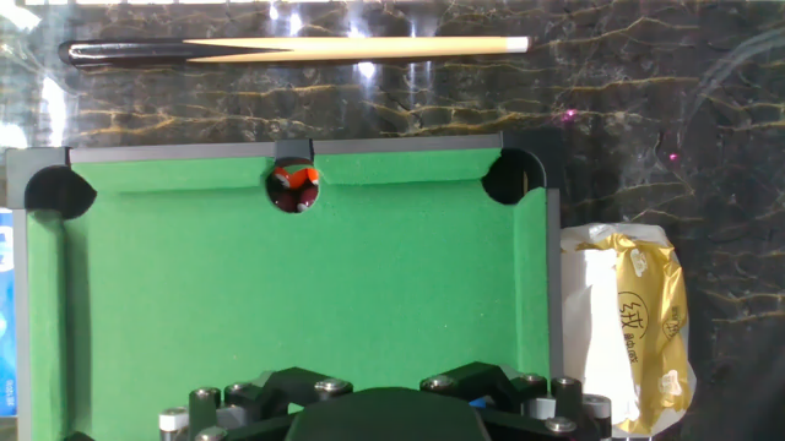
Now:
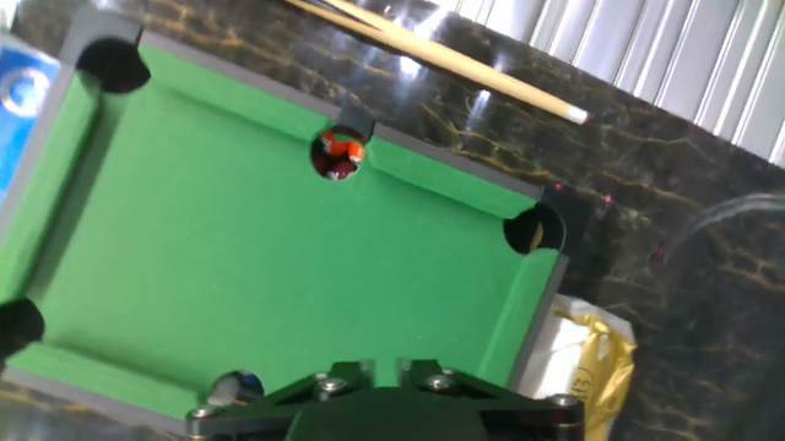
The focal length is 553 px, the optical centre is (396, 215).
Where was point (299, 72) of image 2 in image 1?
[237, 123]
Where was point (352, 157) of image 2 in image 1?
[314, 181]
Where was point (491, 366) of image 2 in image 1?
[527, 327]
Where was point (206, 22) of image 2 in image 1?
[136, 114]
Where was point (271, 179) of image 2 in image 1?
[243, 235]
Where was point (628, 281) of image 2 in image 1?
[644, 183]
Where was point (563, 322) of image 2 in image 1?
[587, 254]
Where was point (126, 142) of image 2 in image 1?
[101, 257]
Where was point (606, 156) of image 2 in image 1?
[567, 70]
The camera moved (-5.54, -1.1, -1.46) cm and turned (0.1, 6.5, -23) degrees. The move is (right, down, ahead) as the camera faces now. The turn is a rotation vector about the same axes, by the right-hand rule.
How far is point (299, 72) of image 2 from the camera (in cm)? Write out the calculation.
In image 1: (237, 123)
Lens distortion: small
With the camera's turn undone = (237, 123) rotated by (-0.1, -6.5, 23) degrees = (219, 51)
Parallax in x = 219 - 299 = -80 px
Pixels from centre = 219 - 396 = -177 px
Depth = (focal length * move right - pixels from centre * move ahead) / parallax = (553 * (-5.54) - (-177) * (-1.46)) / (-80) = (-3063.62 - 258.42) / (-80) = -3322.04 / (-80) = 41.5 cm
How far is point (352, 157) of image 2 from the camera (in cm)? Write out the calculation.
In image 1: (314, 181)
Lens distortion: small
With the camera's turn undone = (314, 181) rotated by (-0.1, -6.5, 23) degrees = (271, 139)
Parallax in x = 271 - 352 = -81 px
Pixels from centre = 271 - 396 = -125 px
Depth = (focal length * move right - pixels from centre * move ahead) / parallax = (553 * (-5.54) - (-125) * (-1.46)) / (-81) = (-3063.62 - 182.5) / (-81) = -3246.12 / (-81) = 40.1 cm
